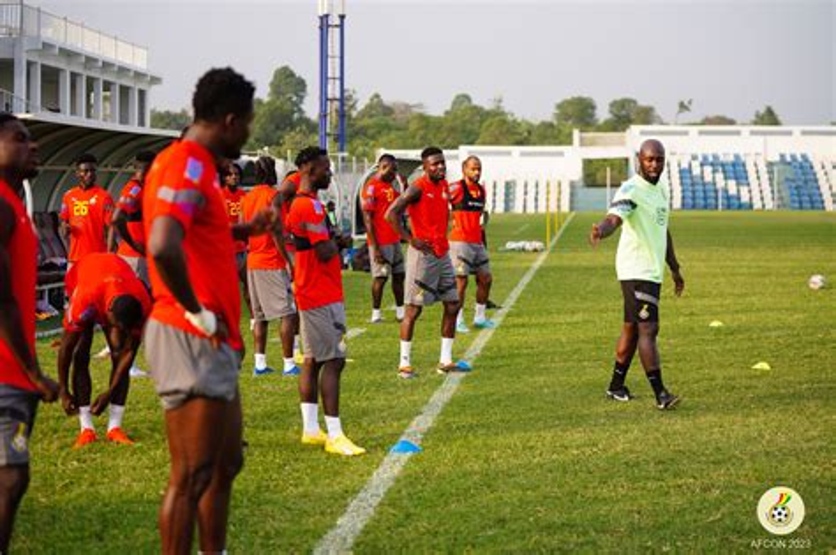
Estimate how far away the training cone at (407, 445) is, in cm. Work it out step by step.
Edge pixels: (390, 448), (421, 449)
Real span ≈ 19.8 cm
Span in the image = √((421 - 390)² + (449 - 448)²) = 31 px
Focal length ≈ 1310 px
Depth = focal length · real span / span in the image = 1310 · 19.8 / 31 = 836.7 cm
